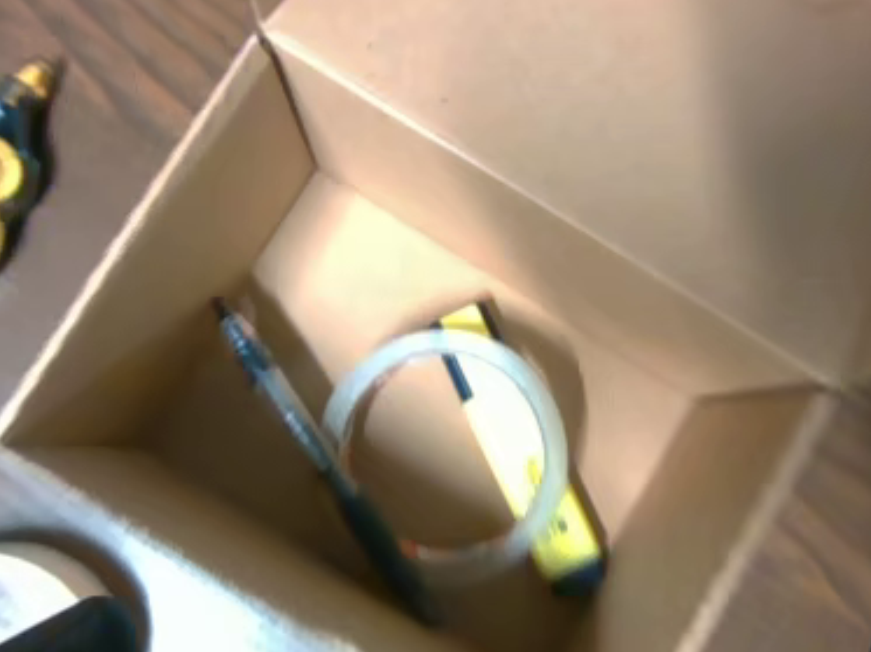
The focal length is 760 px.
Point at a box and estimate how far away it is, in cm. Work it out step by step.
Position in the image: (683, 150)
Endpoints: (237, 61), (833, 391)
Size in pixels = √((833 - 237)² + (391 - 61)²) = 681 px
True size ≈ 19.1 cm
Distance = focal length · true size / size in pixels = 760 · 19.1 / 681 = 21.3 cm
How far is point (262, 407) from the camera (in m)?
0.29
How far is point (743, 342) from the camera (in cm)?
22.3
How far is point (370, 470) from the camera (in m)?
0.30
